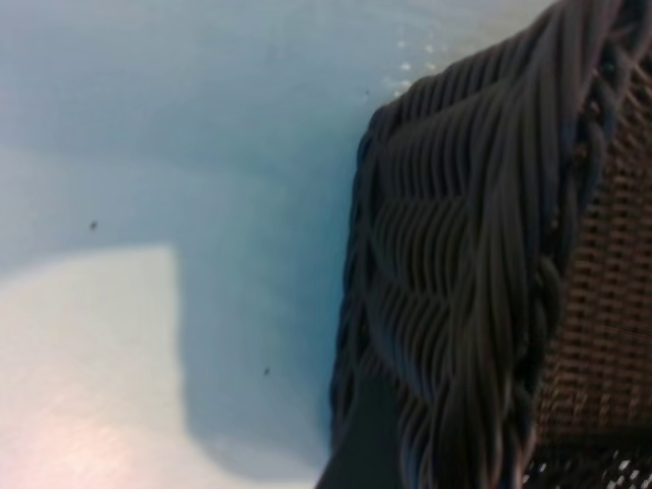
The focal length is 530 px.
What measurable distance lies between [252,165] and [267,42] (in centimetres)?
4.0

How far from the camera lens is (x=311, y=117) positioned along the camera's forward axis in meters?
0.184

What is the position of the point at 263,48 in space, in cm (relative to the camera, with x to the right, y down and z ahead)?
(-2.2, -5.9, 17.1)

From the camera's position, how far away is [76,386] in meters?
0.163

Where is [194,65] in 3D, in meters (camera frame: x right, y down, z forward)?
(-0.042, -0.050, 0.159)

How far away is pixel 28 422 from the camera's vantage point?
6.24 inches

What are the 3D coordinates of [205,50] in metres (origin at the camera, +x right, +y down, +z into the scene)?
(-0.039, -0.055, 0.160)

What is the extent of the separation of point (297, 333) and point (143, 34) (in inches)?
4.48

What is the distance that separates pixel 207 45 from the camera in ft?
0.526

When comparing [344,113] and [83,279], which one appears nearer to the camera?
[83,279]

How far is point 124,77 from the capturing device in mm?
149

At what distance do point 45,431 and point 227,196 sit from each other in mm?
90

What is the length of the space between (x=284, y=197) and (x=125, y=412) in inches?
3.46

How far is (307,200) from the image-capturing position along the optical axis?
0.189 metres

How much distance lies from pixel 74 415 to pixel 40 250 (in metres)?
0.054

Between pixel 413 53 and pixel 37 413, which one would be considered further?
pixel 413 53

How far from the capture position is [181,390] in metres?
0.180

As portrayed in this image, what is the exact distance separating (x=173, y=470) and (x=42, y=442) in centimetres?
4.5

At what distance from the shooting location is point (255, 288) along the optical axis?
0.184 meters

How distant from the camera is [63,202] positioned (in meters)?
0.148

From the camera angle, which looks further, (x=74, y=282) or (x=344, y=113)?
(x=344, y=113)
